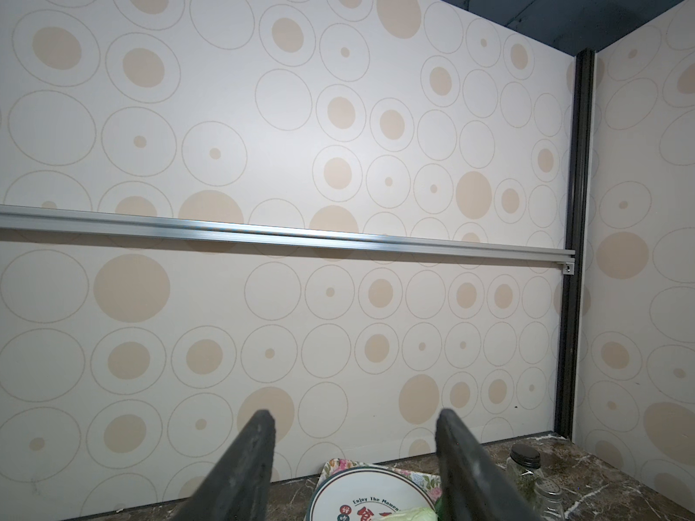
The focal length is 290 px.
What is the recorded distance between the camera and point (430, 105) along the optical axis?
647 millimetres

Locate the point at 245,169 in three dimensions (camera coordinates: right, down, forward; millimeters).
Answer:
(-185, -155, 534)

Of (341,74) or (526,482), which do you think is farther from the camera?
(341,74)

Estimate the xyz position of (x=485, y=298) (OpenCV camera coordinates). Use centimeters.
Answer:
(33.9, 8.6, 71.0)

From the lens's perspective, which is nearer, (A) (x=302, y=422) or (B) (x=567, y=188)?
(A) (x=302, y=422)

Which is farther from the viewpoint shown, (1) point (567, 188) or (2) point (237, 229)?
(1) point (567, 188)

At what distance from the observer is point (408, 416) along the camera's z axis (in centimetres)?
65.2

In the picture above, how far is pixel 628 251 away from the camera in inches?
26.36

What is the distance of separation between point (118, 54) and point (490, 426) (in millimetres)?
1032

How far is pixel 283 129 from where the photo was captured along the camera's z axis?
0.551 m

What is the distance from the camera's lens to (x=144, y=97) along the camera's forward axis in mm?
485

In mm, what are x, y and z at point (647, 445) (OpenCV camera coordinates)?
(649, 373, 618)

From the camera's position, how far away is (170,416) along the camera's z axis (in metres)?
0.507

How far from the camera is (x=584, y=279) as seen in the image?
759 mm

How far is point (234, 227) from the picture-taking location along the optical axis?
0.502 metres

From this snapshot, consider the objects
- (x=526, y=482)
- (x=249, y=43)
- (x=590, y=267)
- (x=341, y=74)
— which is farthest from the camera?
(x=590, y=267)

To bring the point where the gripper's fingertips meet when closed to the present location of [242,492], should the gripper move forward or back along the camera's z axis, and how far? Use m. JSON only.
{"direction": "back", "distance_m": 0.026}

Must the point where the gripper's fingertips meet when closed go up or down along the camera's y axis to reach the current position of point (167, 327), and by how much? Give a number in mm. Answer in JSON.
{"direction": "down", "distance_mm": 56}

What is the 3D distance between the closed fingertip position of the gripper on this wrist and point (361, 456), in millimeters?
618

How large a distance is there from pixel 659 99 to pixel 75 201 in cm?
115.2

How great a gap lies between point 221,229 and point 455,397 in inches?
24.38

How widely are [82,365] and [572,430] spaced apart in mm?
1094

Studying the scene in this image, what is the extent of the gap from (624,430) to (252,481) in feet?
3.066

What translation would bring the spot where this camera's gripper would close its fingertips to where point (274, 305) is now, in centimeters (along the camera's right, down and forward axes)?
(-14.1, 2.9, 46.6)

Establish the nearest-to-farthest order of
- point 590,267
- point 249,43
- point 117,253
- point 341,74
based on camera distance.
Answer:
point 117,253, point 249,43, point 341,74, point 590,267

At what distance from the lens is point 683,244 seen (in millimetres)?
582

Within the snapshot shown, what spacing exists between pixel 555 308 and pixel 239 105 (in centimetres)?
88.4
